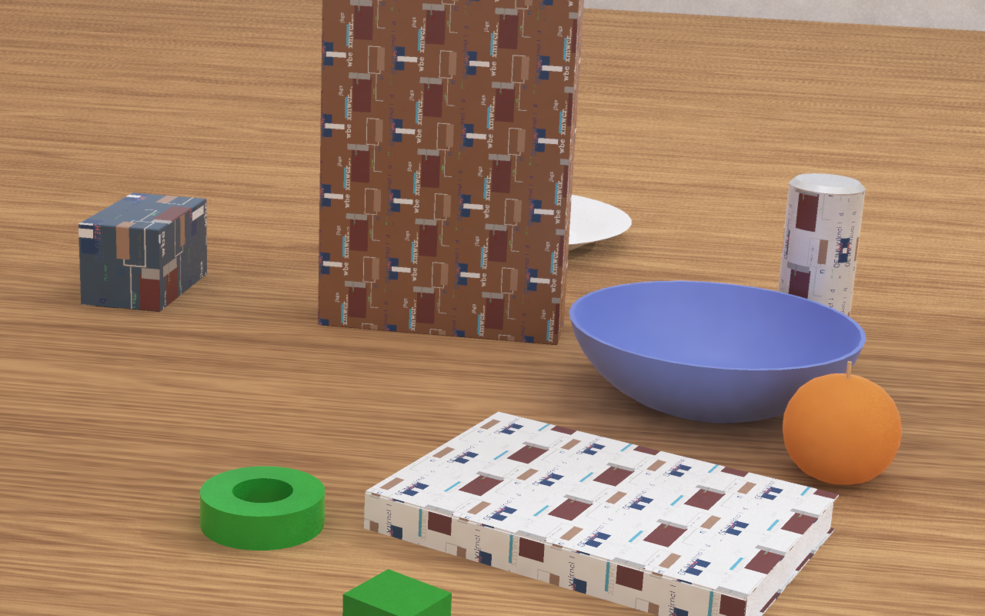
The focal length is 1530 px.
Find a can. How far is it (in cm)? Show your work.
Pixel: (822, 239)
Edges: (813, 300), (828, 174)
Size in pixels = √((828 − 813)² + (300 − 174)²) = 127 px
Actual size ≈ 9.0 cm
Depth = focal length × actual size ÷ size in pixels = 1530 × 9.0 ÷ 127 = 108.4 cm
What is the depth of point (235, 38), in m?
2.693
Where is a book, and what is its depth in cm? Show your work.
Pixel: (606, 517)
Edges: (400, 470), (802, 567)
Size in pixels = √((802 − 400)² + (567 − 470)²) = 414 px
Actual size ≈ 21.9 cm
Depth = focal length × actual size ÷ size in pixels = 1530 × 21.9 ÷ 414 = 80.9 cm
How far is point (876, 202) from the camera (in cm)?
165.1
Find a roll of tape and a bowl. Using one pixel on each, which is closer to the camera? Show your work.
Roll of tape: at (262, 508), depth ≈ 78.7 cm
Bowl: at (712, 340), depth ≈ 109.2 cm
Depths: 78.7 < 109.2
Closer: roll of tape
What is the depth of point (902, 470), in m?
0.927
